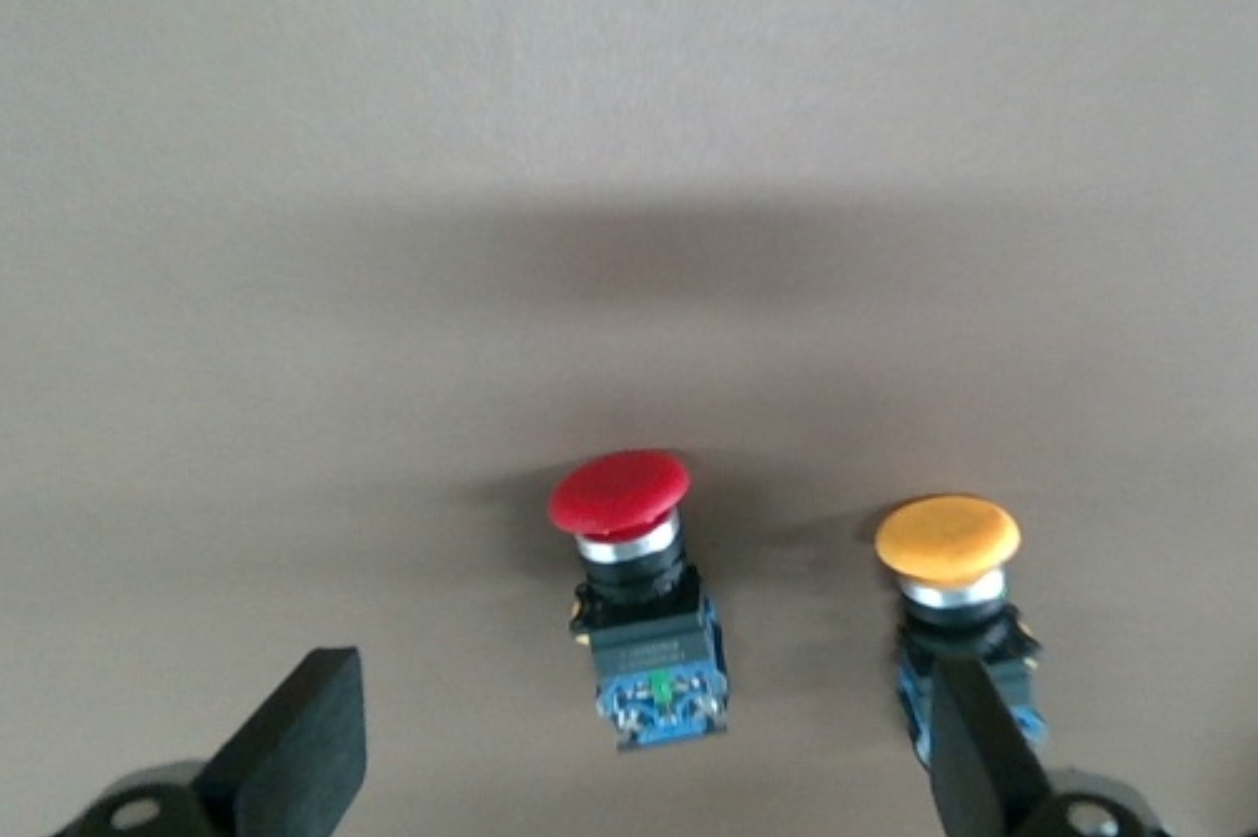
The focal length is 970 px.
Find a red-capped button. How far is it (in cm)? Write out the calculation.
Position in the image: (617, 497)
Edge pixels: (552, 497), (682, 497)
Span in the image = 682 - 552 = 130 px
Real span ≈ 3.6 cm
Depth = focal length * real span / span in the image = 970 * 3.6 / 130 = 26.9 cm
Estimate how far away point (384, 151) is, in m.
0.260
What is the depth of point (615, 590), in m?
0.262
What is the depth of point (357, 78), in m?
0.256
